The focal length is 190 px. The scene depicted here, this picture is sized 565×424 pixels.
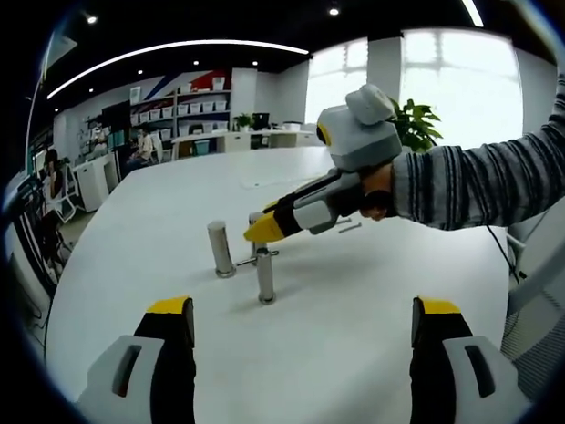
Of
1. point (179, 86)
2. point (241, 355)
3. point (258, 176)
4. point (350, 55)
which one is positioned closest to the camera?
point (241, 355)

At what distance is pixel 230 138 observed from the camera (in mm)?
2585

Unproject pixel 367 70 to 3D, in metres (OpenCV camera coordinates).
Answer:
(1.296, -2.279, 2.251)

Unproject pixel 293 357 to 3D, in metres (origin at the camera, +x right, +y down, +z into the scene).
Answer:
(0.007, 0.121, 0.127)

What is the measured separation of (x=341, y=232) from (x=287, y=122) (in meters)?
3.929

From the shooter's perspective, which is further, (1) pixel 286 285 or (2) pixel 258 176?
(2) pixel 258 176

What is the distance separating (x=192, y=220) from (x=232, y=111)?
200.55 inches

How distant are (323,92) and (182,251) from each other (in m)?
4.163

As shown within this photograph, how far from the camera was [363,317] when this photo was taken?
0.159 m

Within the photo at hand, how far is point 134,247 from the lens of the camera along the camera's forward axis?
0.805 feet

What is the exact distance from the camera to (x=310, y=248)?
266 millimetres

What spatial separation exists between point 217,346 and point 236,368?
0.027 metres

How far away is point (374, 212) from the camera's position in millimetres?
175

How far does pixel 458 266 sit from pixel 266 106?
5629mm

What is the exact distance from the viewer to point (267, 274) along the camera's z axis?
0.165 meters

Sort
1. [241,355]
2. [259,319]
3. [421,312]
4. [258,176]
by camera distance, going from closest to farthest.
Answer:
[421,312] → [241,355] → [259,319] → [258,176]

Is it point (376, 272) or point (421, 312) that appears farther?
point (376, 272)

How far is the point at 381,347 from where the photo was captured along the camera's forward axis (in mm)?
125

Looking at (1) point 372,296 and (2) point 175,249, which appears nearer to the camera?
(1) point 372,296

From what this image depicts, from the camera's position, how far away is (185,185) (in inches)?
20.07

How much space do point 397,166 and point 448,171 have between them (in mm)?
49

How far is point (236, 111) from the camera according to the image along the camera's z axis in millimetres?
4551

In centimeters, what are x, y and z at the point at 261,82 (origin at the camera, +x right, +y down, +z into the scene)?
(-68.1, -366.9, 458.6)
